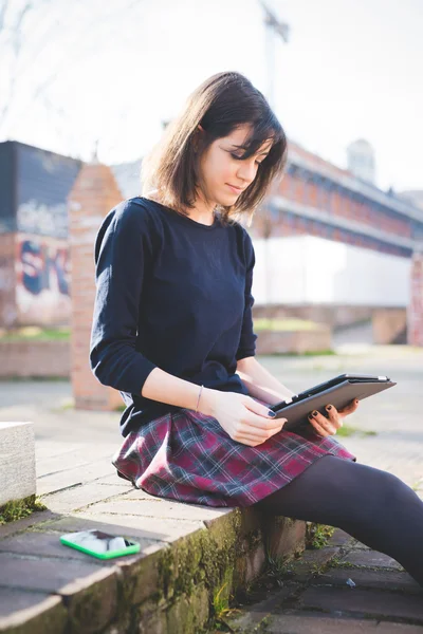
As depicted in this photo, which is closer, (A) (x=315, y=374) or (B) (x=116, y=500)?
(B) (x=116, y=500)

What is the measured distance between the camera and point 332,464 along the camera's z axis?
2232mm

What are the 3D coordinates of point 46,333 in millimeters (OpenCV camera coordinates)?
(-3569, 353, 15852)

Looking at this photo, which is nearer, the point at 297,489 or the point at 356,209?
the point at 297,489

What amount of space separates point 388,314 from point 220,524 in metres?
24.2

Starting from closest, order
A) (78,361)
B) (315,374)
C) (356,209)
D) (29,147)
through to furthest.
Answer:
(78,361) < (315,374) < (29,147) < (356,209)

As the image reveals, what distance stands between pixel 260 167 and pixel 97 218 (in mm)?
5211

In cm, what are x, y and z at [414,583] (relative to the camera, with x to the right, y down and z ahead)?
(66, 86, 238)

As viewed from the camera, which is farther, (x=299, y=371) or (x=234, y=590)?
(x=299, y=371)

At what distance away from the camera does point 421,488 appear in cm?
367

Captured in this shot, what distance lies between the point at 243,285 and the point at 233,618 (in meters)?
1.10

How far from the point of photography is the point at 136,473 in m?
2.52

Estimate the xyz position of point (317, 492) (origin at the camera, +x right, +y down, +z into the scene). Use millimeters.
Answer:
(317, 526, 2195)

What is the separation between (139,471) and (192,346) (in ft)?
1.64

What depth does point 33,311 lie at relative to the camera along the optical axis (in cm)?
2088

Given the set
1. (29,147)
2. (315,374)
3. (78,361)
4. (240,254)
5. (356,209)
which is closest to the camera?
(240,254)

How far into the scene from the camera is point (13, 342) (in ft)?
47.3

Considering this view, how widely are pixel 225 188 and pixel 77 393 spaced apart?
5965 mm

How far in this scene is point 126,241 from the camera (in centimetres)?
228

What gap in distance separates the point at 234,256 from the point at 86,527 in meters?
1.09

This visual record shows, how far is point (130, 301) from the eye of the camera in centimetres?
225

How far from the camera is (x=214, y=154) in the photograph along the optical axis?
92.2 inches

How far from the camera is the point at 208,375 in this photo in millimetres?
2387
